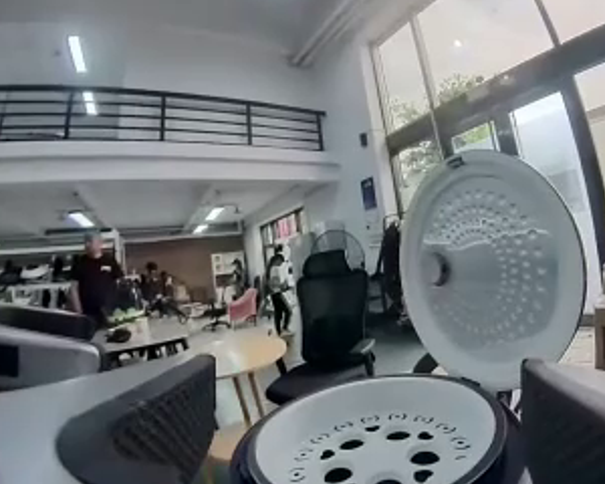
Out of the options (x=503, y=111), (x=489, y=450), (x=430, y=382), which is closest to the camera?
(x=489, y=450)

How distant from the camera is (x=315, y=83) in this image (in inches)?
214.94

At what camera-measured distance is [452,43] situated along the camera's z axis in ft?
10.41

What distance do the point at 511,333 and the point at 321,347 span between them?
1.81m

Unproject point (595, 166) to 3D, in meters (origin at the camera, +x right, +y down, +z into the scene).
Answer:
(2.637, -0.657, 1.953)

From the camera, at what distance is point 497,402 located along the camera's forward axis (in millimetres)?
248

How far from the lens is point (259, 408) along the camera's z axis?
4.553 feet

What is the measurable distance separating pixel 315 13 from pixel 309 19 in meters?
0.20

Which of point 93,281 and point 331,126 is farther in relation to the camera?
point 331,126

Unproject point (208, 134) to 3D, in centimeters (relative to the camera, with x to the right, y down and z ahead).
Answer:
(-147.4, -162.1, 454.6)

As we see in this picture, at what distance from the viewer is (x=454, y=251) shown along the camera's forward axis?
0.35 m

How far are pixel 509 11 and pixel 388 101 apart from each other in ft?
7.32

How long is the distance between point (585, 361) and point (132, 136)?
5.77 metres

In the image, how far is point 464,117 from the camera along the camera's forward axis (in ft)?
10.28

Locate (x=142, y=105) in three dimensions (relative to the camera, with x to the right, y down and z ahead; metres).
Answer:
(-2.405, -1.920, 4.117)

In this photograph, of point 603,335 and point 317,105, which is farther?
point 317,105

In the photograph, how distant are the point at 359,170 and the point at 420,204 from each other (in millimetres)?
4431

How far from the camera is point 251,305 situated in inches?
289.45

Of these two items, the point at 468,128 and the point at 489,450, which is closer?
the point at 489,450

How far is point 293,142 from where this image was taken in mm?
5124

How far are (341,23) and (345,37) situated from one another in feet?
1.37

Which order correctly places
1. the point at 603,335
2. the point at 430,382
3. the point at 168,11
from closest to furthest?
the point at 430,382
the point at 603,335
the point at 168,11

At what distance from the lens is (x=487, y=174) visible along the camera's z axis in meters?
0.28
